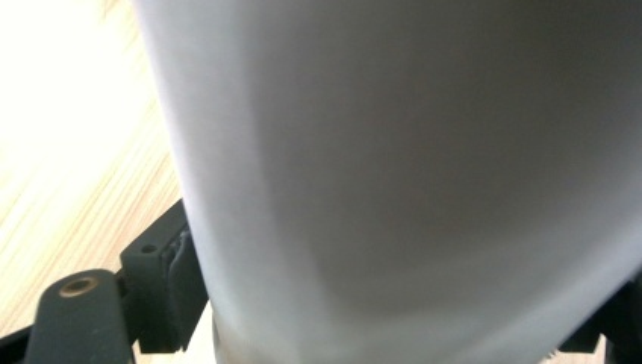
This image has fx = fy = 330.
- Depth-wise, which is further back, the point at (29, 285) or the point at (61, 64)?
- The point at (61, 64)
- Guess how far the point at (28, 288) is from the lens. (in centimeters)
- 20.1 cm
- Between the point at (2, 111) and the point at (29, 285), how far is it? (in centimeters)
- 13.5 cm
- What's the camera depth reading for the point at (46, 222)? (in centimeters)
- 21.5 cm
